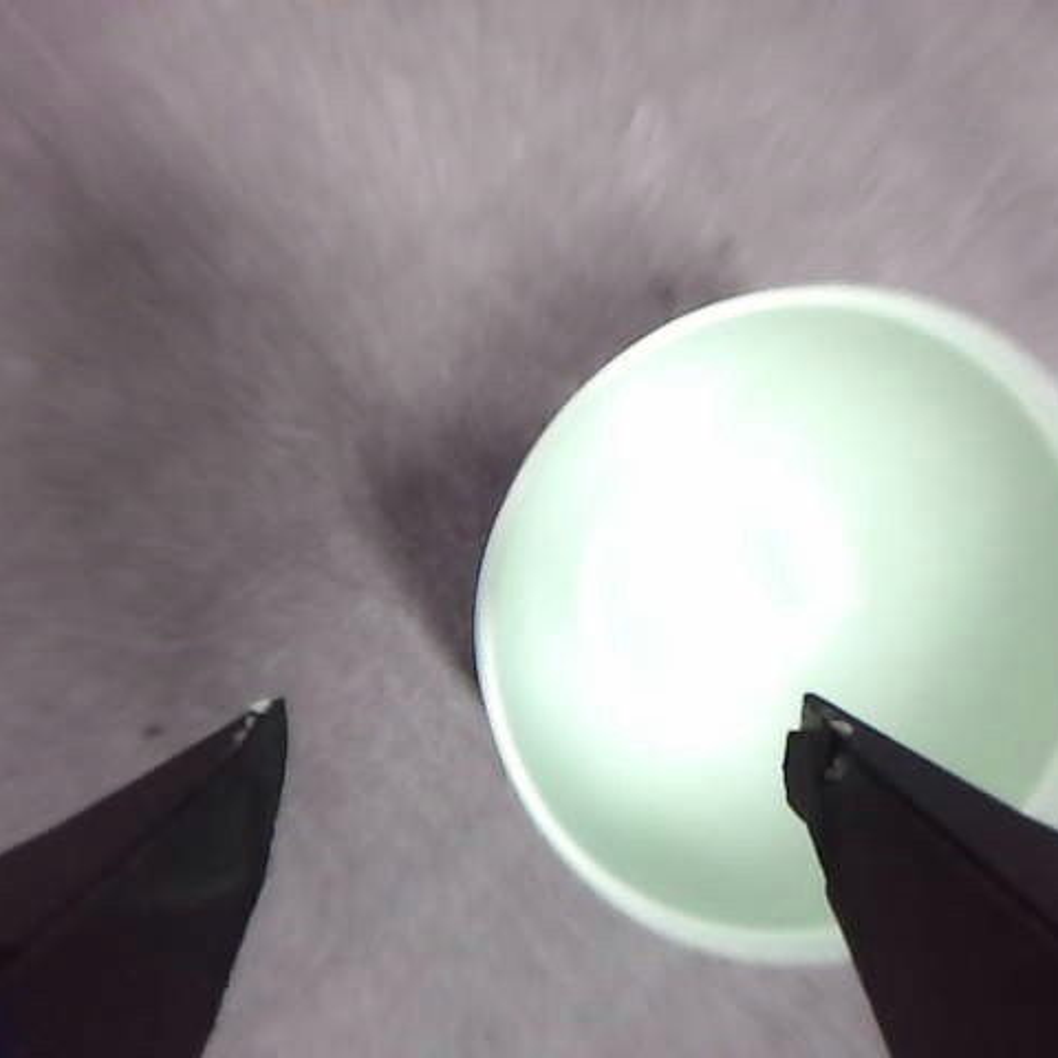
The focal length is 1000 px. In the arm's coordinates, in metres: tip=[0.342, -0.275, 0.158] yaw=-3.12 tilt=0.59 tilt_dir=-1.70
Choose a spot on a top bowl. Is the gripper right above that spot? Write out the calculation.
Top bowl: pixel (803, 609)
Going straight down, the gripper lands at: (500, 744)
Gap right in the picture ~ 0.091 m
Gap up in the picture ~ 0.038 m
Picture right, in the arm's axes = (cos(yaw), sin(yaw)) = (cos(-3.12), sin(-3.12)) = (-1.000, -0.022)
Picture up, in the arm's axes = (-sin(yaw), cos(yaw)) = (0.022, -1.000)
Move = gap right * picture right + gap up * picture up = 0.091 * (-1.000, -0.022) + 0.038 * (0.022, -1.000) = (-0.090, -0.040) m
Goal = tip + move = (0.342, -0.275) + (-0.090, -0.040) = (0.252, -0.315) m
Distance to move = sqrt((-0.090)**2 + (-0.040)**2) = 0.098 m
Lined up (within 0.02 m)? 0.098 >= 0.02, so no
